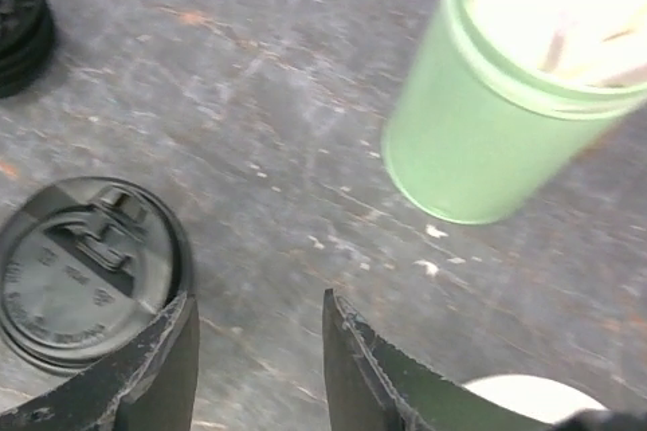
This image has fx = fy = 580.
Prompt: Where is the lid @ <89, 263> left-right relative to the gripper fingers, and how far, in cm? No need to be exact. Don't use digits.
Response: left by seven centimetres

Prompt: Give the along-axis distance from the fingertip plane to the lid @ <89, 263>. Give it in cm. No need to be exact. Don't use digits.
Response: seven centimetres

